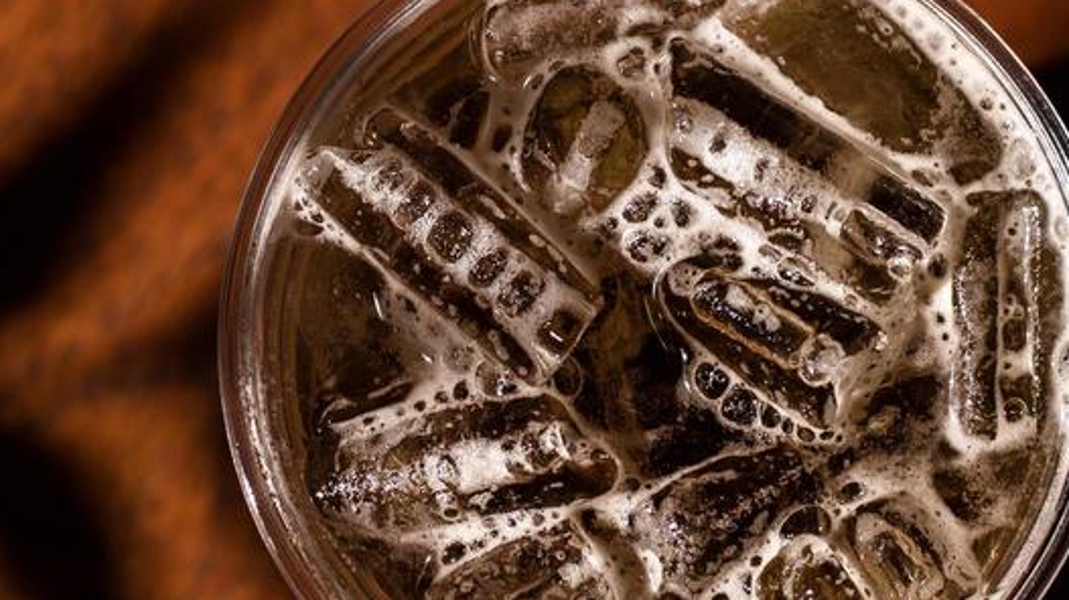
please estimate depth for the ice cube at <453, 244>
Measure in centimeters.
26.5
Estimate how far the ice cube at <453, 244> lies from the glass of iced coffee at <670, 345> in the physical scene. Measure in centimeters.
2.4
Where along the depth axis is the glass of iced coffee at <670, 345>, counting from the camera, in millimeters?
270
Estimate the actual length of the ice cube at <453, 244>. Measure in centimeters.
3.1
